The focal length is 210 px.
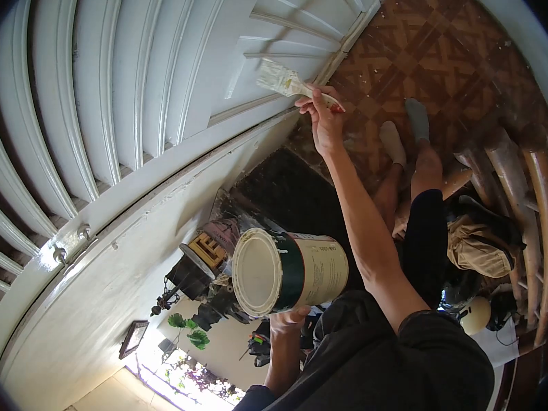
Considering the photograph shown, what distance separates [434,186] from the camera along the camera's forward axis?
0.414 metres

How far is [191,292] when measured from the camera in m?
0.739

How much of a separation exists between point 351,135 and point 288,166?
1.247ft

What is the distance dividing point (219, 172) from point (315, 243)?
469 mm

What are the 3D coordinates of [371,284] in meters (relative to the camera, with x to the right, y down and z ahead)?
(0.181, 0.147, 0.342)

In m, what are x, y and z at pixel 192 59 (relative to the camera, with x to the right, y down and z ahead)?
(-0.106, -0.192, 0.213)

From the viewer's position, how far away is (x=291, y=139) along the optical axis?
47.12 inches

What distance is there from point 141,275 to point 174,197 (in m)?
0.362

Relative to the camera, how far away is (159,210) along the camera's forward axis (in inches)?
17.78

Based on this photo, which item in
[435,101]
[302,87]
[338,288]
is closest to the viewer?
[338,288]

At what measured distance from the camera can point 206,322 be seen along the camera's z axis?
156.3 centimetres

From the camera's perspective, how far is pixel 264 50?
349 mm

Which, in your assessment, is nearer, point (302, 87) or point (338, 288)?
point (338, 288)

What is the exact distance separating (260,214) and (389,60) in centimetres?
91.6

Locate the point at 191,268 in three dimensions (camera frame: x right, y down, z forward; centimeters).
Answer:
(-31.3, 24.3, 73.8)

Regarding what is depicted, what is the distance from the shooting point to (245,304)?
25.3 centimetres

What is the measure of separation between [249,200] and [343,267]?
0.703 metres

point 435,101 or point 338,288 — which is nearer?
point 338,288

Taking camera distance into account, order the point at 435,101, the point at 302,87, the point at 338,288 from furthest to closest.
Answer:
the point at 435,101 → the point at 302,87 → the point at 338,288

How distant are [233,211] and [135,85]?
0.663m

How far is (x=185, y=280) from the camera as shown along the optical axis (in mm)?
725

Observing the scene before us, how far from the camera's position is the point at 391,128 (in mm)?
830
